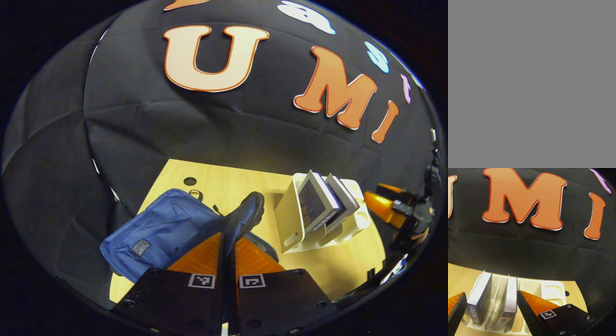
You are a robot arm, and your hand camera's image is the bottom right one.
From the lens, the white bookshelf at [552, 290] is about 34.5 centimeters away.
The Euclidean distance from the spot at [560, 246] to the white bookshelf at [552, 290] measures 24.2 centimeters.
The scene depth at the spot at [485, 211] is 35.7 centimeters.
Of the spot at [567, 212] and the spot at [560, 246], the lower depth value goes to the spot at [567, 212].
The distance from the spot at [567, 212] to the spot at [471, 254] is 58.3 centimeters.
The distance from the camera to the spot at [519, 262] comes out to 54.0 centimeters.
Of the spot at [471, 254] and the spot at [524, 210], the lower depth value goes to the spot at [524, 210].
